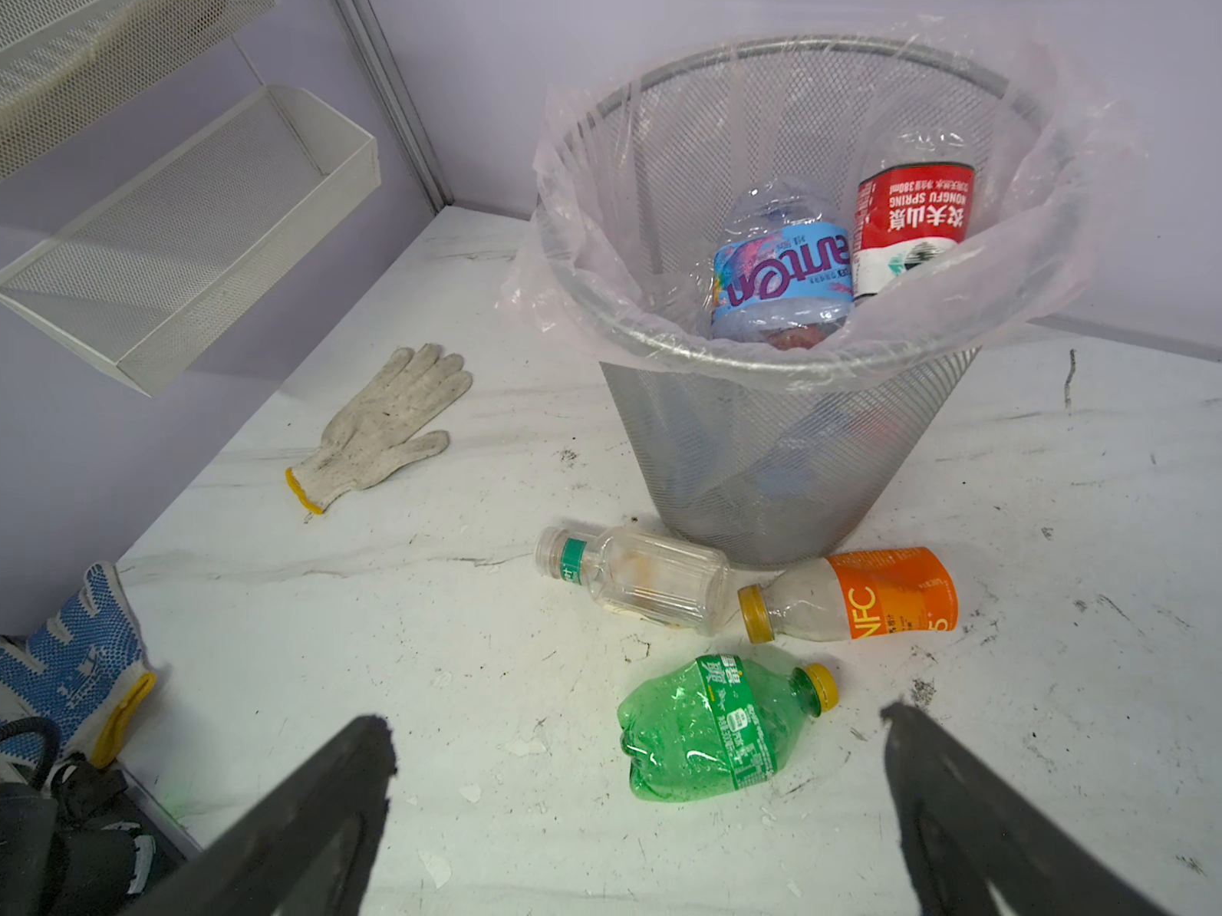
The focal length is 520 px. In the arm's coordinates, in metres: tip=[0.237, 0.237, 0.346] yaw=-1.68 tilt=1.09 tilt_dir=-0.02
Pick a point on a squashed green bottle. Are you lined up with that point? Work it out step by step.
Squashed green bottle: pixel (713, 722)
Spot straight below the gripper: (713, 805)
Offset right in the image ≈ 0.006 m
Offset up in the image ≈ 0.042 m
Image right, in the arm's axes = (cos(yaw), sin(yaw)) = (cos(-1.68), sin(-1.68)) = (-0.109, -0.994)
Image up, in the arm's axes = (-sin(yaw), cos(yaw)) = (0.994, -0.109)
Move = offset right * image right + offset up * image up = 0.006 * (-0.109, -0.994) + 0.042 * (0.994, -0.109) = (0.041, -0.011) m
New position = tip + move = (0.237, 0.237) + (0.041, -0.011) = (0.278, 0.226) m
Length of the move = sqrt(0.041^2 + (-0.011)^2) = 0.042 m
Lined up (within 0.02 m)? 0.042 >= 0.02, so no
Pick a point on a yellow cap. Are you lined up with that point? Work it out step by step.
Yellow cap: pixel (754, 611)
Spot straight below the gripper: (713, 805)
Offset right in the image ≈ 0.044 m
Offset up in the image ≈ 0.111 m
Image right, in the arm's axes = (cos(yaw), sin(yaw)) = (cos(-1.68), sin(-1.68)) = (-0.109, -0.994)
Image up, in the arm's axes = (-sin(yaw), cos(yaw)) = (0.994, -0.109)
Move = offset right * image right + offset up * image up = 0.044 * (-0.109, -0.994) + 0.111 * (0.994, -0.109) = (0.106, -0.056) m
New position = tip + move = (0.237, 0.237) + (0.106, -0.056) = (0.343, 0.181) m
Length of the move = sqrt(0.106^2 + (-0.056)^2) = 0.120 m
Lined up (within 0.02 m)? 0.120 >= 0.02, so no
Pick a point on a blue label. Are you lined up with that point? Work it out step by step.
Blue label: pixel (795, 261)
Spot straight below the gripper: (713, 805)
Offset right in the image ≈ 0.088 m
Offset up in the image ≈ 0.258 m
Image right, in the arm's axes = (cos(yaw), sin(yaw)) = (cos(-1.68), sin(-1.68)) = (-0.109, -0.994)
Image up, in the arm's axes = (-sin(yaw), cos(yaw)) = (0.994, -0.109)
Move = offset right * image right + offset up * image up = 0.088 * (-0.109, -0.994) + 0.258 * (0.994, -0.109) = (0.247, -0.116) m
New position = tip + move = (0.237, 0.237) + (0.247, -0.116) = (0.484, 0.121) m
Length of the move = sqrt(0.247^2 + (-0.116)^2) = 0.273 m
Lined up (within 0.02 m)? 0.273 >= 0.02, so no
